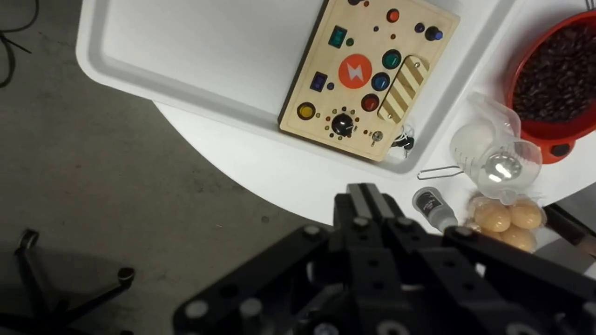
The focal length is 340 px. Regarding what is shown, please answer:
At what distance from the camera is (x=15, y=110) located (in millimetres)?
1060

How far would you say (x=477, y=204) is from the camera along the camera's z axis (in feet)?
1.750

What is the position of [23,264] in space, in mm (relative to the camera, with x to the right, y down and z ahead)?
(-988, 350, 1233)

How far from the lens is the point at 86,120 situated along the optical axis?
1.113 meters

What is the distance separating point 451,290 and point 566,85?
481 mm

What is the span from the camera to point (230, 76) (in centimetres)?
41.8

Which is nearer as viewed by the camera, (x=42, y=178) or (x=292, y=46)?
(x=292, y=46)

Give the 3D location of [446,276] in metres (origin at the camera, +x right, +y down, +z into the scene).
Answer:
(0.041, 0.030, 0.093)

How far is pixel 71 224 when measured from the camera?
1.280 m

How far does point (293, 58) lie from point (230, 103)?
9.7 cm

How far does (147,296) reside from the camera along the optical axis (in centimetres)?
152.0

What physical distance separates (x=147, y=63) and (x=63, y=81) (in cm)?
85.1

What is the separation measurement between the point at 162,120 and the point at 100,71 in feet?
2.695

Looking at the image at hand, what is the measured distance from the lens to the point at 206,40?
1.301ft

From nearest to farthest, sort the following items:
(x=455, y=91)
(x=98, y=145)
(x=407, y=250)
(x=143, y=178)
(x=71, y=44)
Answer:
(x=407, y=250) → (x=455, y=91) → (x=71, y=44) → (x=98, y=145) → (x=143, y=178)

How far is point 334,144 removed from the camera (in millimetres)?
445

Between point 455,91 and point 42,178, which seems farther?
point 42,178

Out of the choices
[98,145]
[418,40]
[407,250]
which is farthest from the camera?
[98,145]

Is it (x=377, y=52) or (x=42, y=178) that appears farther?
(x=42, y=178)

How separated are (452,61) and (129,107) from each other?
101.9 centimetres

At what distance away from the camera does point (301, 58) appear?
41.3cm

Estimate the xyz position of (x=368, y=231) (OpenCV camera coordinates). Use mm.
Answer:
(25, 23, 123)

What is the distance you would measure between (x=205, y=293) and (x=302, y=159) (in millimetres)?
401
